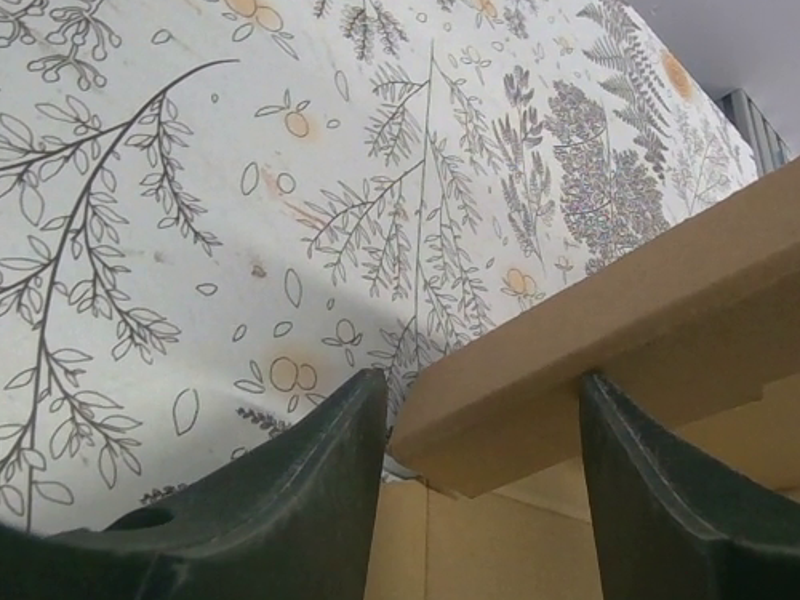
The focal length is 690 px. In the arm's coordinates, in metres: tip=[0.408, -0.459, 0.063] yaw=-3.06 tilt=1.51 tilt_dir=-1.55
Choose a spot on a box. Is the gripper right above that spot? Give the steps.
Box: at (773, 328)
Going straight down, the gripper lands at: (352, 448)
Offset right in the picture: about 0.026 m
Offset up in the picture: about 0.001 m
Picture right, in the arm's axes = (cos(yaw), sin(yaw)) = (cos(-3.06), sin(-3.06)) = (-0.997, -0.082)
Picture up, in the arm's axes = (-sin(yaw), cos(yaw)) = (0.082, -0.997)
Move = offset right * picture right + offset up * picture up = 0.026 * (-0.997, -0.082) + 0.001 * (0.082, -0.997) = (-0.026, -0.003) m
Goal = tip + move = (0.408, -0.459) + (-0.026, -0.003) = (0.382, -0.462) m
Distance to move = sqrt((-0.026)^2 + (-0.003)^2) = 0.026 m
Lined up (within 0.02 m)? 0.026 >= 0.02, so no
